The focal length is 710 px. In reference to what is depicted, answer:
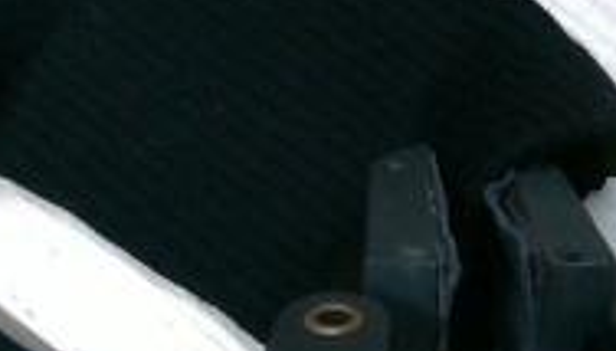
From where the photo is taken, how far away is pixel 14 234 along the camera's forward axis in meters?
0.133

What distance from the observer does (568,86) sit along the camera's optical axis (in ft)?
0.302

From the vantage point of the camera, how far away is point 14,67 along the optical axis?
0.406ft

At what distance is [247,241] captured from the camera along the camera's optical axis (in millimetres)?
99

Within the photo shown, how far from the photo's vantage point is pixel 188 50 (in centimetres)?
11.6

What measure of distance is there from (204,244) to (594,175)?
5.5 centimetres

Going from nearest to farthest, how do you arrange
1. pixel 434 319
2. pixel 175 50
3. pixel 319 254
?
pixel 434 319 < pixel 319 254 < pixel 175 50

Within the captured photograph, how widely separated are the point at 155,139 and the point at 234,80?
0.048 ft

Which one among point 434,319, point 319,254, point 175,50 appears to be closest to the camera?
point 434,319

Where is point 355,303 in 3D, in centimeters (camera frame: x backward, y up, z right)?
(-7.3, -1.3, 0.5)

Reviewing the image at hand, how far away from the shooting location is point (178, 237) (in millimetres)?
102

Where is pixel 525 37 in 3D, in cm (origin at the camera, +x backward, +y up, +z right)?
(-9.9, 2.0, 3.1)

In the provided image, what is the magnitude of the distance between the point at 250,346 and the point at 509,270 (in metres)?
0.042

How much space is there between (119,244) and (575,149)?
0.072 meters

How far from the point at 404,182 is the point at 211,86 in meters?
0.037

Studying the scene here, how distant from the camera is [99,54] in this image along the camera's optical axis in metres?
0.120

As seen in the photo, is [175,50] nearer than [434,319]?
No

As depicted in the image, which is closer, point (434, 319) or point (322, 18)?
point (434, 319)

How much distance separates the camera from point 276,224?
0.325ft

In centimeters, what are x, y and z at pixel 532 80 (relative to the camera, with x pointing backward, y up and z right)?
(-9.4, 1.3, 3.1)

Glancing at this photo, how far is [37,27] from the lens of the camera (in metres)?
0.126

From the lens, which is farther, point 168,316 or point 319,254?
point 168,316
